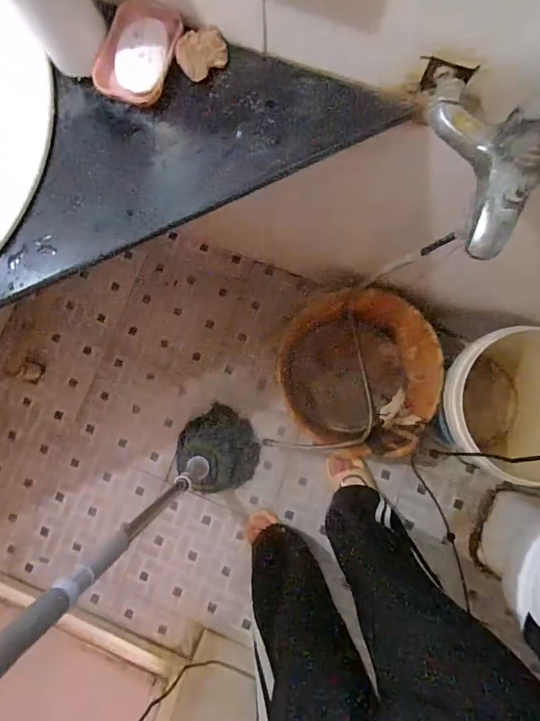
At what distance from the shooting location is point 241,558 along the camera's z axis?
1174 millimetres

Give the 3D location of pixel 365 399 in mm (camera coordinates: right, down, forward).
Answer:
(254, 102, 1153)

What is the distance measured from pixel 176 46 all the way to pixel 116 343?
0.918 m

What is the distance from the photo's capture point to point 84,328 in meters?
1.233

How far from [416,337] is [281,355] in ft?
1.191

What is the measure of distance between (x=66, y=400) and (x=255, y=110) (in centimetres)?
102.2

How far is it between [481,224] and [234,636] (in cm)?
116.0

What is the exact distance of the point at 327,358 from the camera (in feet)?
3.872

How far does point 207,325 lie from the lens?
1234 millimetres

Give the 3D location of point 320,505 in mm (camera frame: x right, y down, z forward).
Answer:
(137, 392, 1180)

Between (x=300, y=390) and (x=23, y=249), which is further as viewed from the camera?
(x=300, y=390)

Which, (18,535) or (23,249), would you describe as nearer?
(23,249)

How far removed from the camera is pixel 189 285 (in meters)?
1.215

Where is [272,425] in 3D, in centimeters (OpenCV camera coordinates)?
(0.6, 18.2, 121.4)

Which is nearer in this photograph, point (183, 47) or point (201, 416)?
point (183, 47)

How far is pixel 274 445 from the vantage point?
1.210 metres

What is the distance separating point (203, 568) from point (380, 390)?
2.230 ft

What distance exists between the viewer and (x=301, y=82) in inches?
17.51

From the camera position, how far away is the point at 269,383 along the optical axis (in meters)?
1.215

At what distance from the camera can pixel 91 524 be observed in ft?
3.936

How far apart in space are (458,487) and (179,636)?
847 mm
